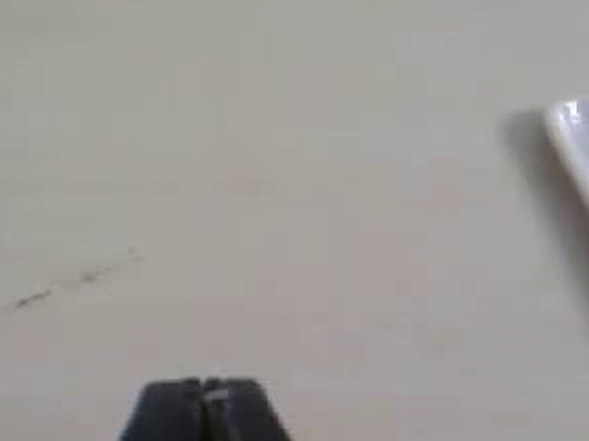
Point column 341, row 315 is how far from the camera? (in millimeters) 391 mm.
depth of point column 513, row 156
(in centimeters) 50.0 cm.
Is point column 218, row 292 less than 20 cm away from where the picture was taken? No.
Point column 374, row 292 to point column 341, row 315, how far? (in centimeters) 2.1 cm.
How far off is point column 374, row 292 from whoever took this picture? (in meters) 0.405 m.
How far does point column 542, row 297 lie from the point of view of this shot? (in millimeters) 419 mm.
